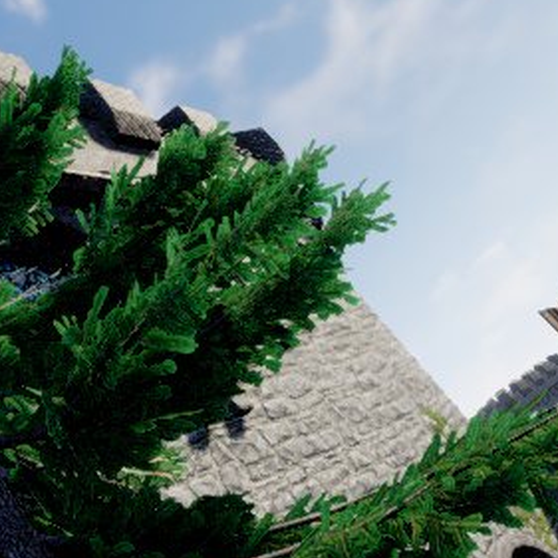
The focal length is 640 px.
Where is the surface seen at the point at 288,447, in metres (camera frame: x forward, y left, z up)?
(10.77, -0.16, -2.95)

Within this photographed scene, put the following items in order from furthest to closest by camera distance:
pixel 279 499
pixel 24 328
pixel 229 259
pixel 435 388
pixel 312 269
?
1. pixel 435 388
2. pixel 279 499
3. pixel 24 328
4. pixel 312 269
5. pixel 229 259

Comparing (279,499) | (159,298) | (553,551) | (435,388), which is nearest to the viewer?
(159,298)

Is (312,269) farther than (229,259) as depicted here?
Yes

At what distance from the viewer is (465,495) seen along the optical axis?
74.1 inches

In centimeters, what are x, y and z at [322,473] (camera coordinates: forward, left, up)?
(1080, -74, -341)

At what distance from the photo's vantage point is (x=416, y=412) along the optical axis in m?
14.6

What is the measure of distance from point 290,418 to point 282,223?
9.70m

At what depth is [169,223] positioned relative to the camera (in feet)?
11.7

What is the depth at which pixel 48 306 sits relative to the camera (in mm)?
3490

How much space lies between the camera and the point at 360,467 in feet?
38.1

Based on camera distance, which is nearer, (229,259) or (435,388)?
(229,259)

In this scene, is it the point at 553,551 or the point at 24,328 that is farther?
the point at 553,551

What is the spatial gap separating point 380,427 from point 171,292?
11.7 meters

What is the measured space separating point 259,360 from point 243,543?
34.2 inches

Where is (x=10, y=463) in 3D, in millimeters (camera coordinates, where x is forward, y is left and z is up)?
(3784, 1641, -1141)

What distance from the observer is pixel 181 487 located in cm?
866

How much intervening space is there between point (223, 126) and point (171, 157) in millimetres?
389

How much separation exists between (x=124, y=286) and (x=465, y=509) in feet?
7.20

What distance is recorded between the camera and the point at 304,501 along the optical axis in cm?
313

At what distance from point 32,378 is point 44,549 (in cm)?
86

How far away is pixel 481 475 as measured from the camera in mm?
1967

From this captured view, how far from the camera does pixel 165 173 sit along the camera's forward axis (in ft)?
11.6
